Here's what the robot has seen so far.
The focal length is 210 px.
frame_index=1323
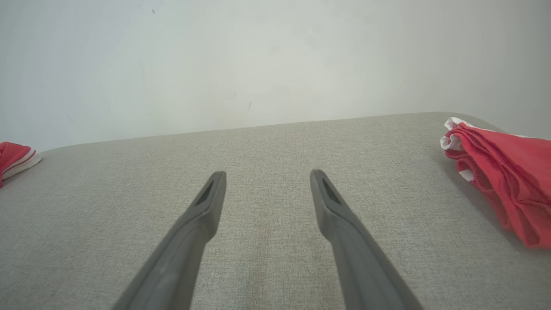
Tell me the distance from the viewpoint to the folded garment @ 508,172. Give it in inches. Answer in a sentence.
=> Along the camera's viewing axis, the folded garment @ 508,172 is 6.7 inches out.
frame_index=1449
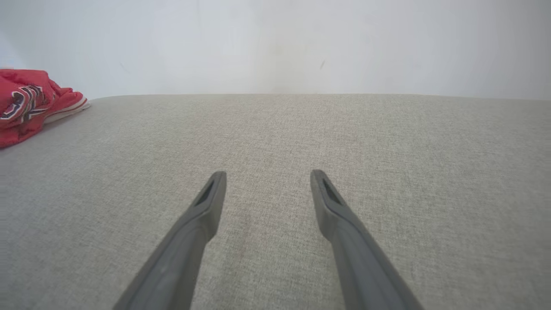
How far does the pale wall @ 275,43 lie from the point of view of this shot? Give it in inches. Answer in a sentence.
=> The camera is separated from the pale wall @ 275,43 by 17.7 inches.
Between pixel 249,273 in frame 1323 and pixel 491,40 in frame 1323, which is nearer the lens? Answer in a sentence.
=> Comparing how far pixel 491,40 in frame 1323 and pixel 249,273 in frame 1323 are from the camera, the nearer is pixel 249,273 in frame 1323.
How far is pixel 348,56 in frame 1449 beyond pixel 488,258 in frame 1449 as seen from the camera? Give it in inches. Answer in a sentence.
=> Taking pixel 488,258 in frame 1449 as the reference, pixel 348,56 in frame 1449 is farther away by 12.6 inches.
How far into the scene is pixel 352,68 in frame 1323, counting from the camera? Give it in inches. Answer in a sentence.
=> Along the camera's viewing axis, pixel 352,68 in frame 1323 is 20.3 inches out.
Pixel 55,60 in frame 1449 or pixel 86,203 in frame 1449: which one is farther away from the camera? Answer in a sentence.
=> Between pixel 55,60 in frame 1449 and pixel 86,203 in frame 1449, the more distant from the lens is pixel 55,60 in frame 1449.
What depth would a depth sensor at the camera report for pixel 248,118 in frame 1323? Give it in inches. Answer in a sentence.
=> In camera coordinates, pixel 248,118 in frame 1323 has a depth of 23.6 inches.
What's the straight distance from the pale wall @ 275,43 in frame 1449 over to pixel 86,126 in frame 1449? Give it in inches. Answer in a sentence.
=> The real-world distance between the pale wall @ 275,43 in frame 1449 and pixel 86,126 in frame 1449 is approximately 14.9 inches.
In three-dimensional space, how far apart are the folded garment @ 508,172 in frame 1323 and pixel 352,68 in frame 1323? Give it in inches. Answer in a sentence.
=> As the crow flies, the folded garment @ 508,172 in frame 1323 to pixel 352,68 in frame 1323 is 16.9 inches.
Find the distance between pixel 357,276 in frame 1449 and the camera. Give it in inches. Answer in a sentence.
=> From the lens, pixel 357,276 in frame 1449 is about 2.5 inches away.
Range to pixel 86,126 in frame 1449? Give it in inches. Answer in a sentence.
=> The distance from the camera to pixel 86,126 in frame 1449 is 11.6 inches.
